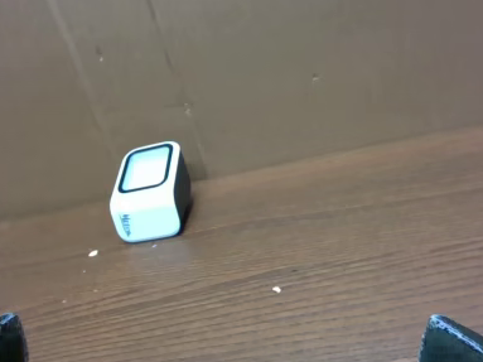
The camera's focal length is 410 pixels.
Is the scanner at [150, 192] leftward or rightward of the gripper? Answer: left
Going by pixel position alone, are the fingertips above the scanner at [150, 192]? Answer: no
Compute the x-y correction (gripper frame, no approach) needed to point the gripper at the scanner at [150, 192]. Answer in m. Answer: left 0.092, then down 0.150
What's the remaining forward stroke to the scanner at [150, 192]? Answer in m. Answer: 0.397
